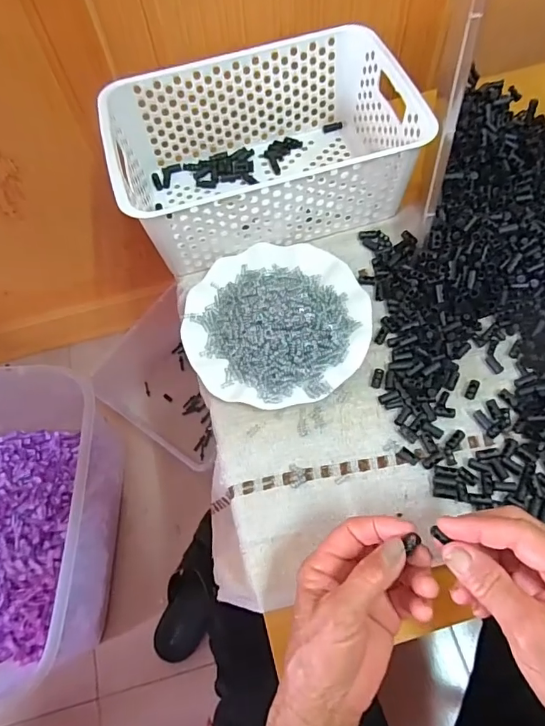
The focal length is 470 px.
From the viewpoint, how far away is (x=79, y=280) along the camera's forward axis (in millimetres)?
877

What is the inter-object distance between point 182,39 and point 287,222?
0.953ft

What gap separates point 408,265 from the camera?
478mm

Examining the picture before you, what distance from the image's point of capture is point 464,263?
0.457m

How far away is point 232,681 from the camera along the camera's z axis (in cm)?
42.3

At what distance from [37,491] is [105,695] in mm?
362

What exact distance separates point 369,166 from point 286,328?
0.172 metres

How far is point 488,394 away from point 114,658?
75.6 centimetres

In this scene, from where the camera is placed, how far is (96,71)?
0.578 metres

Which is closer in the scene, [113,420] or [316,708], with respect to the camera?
[316,708]

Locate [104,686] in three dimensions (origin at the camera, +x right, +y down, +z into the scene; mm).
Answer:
(-281, 542, 783)

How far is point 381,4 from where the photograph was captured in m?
0.598

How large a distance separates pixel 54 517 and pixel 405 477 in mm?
674

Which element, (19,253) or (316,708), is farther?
(19,253)

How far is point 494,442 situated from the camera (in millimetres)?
420

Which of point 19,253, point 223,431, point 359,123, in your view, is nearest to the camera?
point 223,431

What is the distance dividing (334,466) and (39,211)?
585 millimetres

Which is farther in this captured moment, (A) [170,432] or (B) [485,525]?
(A) [170,432]

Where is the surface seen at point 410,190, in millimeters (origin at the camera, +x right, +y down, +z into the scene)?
(155, -193, 524)

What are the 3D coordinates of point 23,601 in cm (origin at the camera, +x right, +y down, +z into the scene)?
(-40.1, 38.4, 75.4)

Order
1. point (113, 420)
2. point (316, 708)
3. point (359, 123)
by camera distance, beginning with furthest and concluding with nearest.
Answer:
point (113, 420) → point (359, 123) → point (316, 708)

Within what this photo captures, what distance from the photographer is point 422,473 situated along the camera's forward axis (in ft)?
1.347

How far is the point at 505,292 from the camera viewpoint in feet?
1.484
